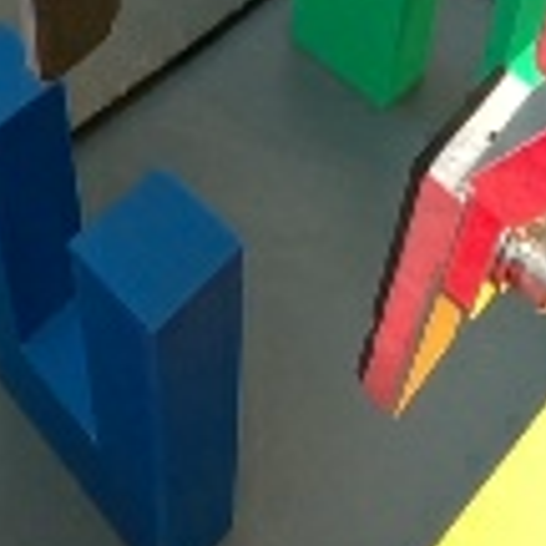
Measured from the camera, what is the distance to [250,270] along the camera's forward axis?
0.322m

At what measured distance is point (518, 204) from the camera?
0.106 meters

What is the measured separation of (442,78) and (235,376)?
0.723 feet

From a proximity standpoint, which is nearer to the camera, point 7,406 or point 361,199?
point 7,406

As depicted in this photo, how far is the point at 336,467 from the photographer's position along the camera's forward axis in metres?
0.276

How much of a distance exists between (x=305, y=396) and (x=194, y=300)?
0.117 m

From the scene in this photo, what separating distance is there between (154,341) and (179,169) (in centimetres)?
18.2

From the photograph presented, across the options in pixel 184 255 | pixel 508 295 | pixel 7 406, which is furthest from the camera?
pixel 508 295

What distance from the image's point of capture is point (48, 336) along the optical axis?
0.253 metres

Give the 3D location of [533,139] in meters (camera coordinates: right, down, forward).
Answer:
(0.032, -0.012, 0.104)

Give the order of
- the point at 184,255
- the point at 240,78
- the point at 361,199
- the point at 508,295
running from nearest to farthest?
1. the point at 184,255
2. the point at 508,295
3. the point at 361,199
4. the point at 240,78

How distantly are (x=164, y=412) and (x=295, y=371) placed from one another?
0.110 m

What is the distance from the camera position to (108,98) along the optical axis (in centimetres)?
36.2

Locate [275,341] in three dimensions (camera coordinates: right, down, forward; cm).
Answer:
(0.0, 2.0, 30.4)

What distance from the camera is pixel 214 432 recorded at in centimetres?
22.0

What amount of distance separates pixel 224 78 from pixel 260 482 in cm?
17.1

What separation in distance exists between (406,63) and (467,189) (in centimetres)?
27.7

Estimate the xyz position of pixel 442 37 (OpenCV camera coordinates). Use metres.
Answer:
(0.082, -0.087, 0.412)

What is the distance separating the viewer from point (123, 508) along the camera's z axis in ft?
0.780

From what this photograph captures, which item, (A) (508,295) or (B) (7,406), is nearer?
(B) (7,406)

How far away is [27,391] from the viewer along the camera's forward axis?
0.263 m

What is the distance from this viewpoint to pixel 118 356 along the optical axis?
192mm
